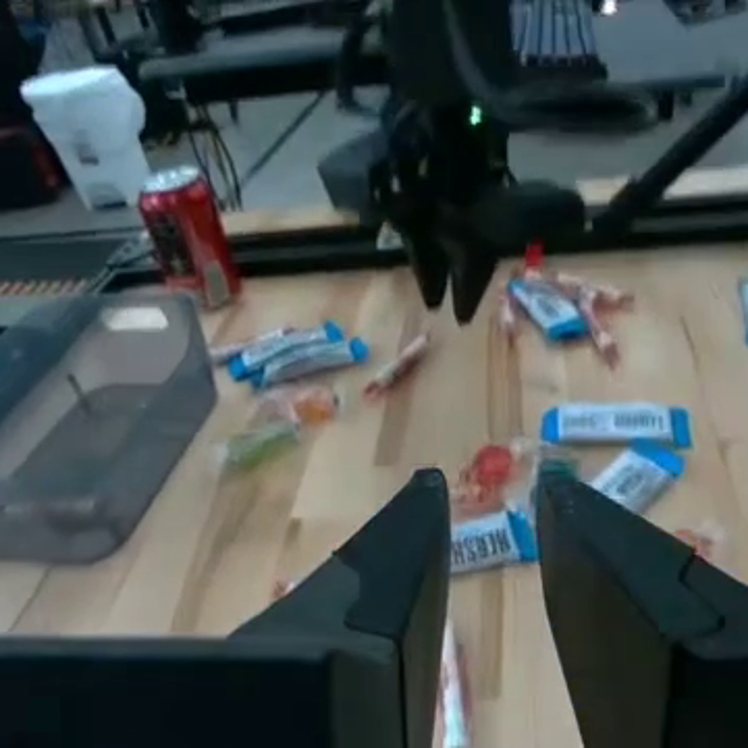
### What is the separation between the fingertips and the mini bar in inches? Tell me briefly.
approx 10.5 in

